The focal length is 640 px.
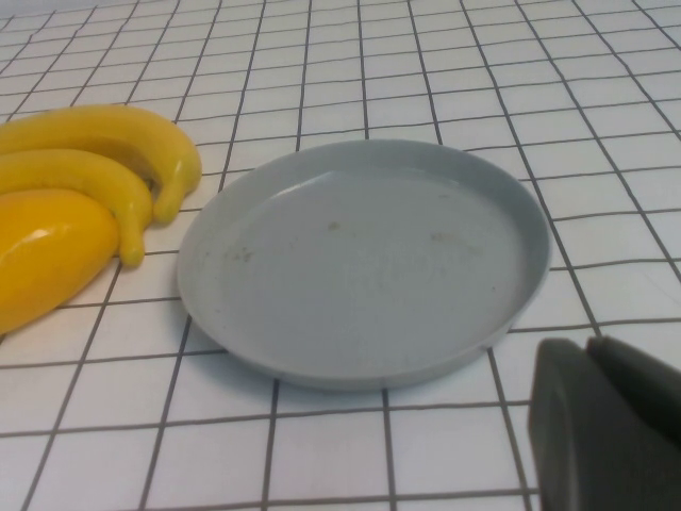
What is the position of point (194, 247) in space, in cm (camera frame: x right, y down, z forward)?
(-7.9, -1.2, 35.5)

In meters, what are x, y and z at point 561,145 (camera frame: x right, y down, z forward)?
(0.143, -0.080, 0.416)

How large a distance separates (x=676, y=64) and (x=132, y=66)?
452mm

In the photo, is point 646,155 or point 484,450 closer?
point 484,450

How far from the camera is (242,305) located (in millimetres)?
336

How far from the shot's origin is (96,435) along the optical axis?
287 mm

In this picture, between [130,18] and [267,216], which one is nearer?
[267,216]

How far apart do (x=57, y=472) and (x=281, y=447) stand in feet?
0.312

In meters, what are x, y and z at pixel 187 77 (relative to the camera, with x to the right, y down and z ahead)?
(-0.130, -0.166, 0.561)

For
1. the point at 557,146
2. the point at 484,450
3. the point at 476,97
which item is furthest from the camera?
the point at 476,97

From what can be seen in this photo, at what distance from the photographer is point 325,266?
0.351 m

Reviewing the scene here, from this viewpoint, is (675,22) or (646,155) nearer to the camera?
(646,155)

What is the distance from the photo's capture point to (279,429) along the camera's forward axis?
0.277 m

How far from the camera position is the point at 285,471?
262 millimetres

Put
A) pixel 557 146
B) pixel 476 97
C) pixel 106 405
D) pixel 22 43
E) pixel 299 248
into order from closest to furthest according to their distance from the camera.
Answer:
1. pixel 106 405
2. pixel 299 248
3. pixel 557 146
4. pixel 476 97
5. pixel 22 43

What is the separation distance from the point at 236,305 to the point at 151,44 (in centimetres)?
39.4

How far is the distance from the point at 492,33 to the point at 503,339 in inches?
13.83

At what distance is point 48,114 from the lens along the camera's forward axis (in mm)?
464

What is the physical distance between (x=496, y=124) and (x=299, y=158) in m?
0.142

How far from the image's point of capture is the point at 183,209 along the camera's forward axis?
41.0cm

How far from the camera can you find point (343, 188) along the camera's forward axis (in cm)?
40.3

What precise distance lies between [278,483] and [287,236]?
155 mm

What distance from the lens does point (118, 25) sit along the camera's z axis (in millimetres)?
677
